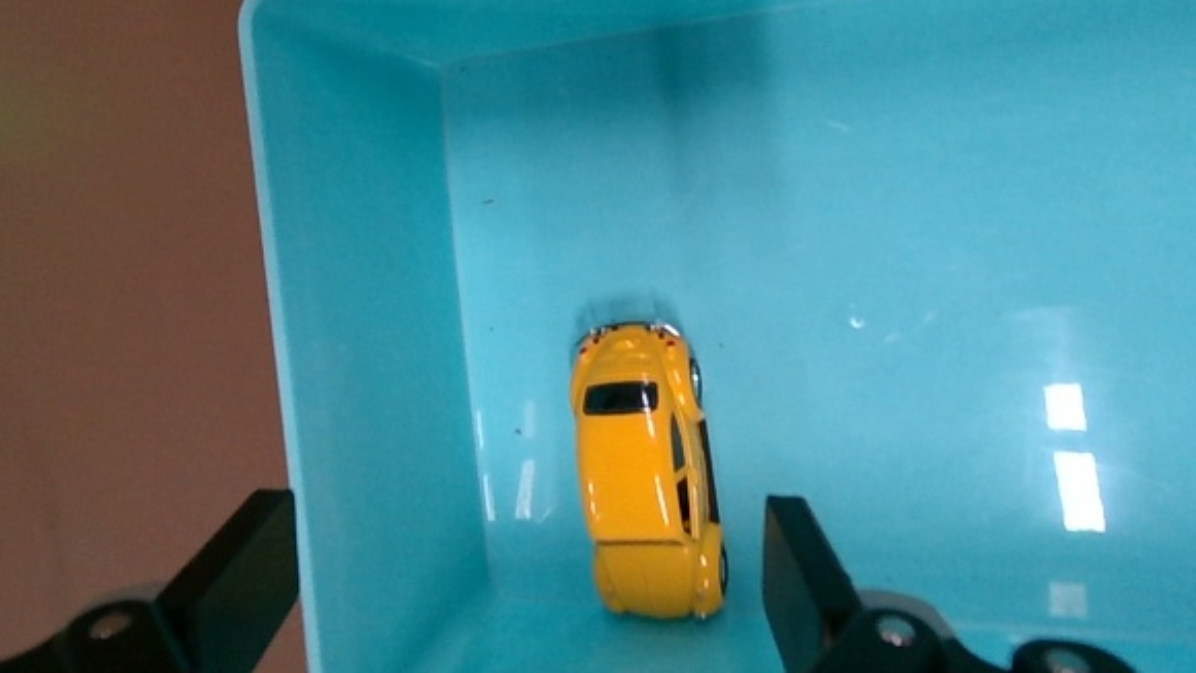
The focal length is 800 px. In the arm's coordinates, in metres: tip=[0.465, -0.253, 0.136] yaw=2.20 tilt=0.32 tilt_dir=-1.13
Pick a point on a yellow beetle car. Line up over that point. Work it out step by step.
Yellow beetle car: at (637, 385)
Spot straight below the gripper: (657, 379)
Offset right in the picture ≈ -0.007 m
Offset up in the picture ≈ -0.002 m
Picture right, in the arm's axes = (cos(yaw), sin(yaw)) = (cos(2.20), sin(2.20)) = (-0.589, 0.808)
Picture up, in the arm's axes = (-sin(yaw), cos(yaw)) = (-0.808, -0.589)
Move = offset right * picture right + offset up * picture up = -0.007 * (-0.589, 0.808) + (-0.002) * (-0.808, -0.589) = (0.006, -0.004) m
Goal = tip + move = (0.465, -0.253) + (0.006, -0.004) = (0.471, -0.257) m
Distance to move = sqrt(0.006^2 + (-0.004)^2) = 0.007 m
Lined up before moving (within 0.02 m)? 0.007 < 0.02, so yes
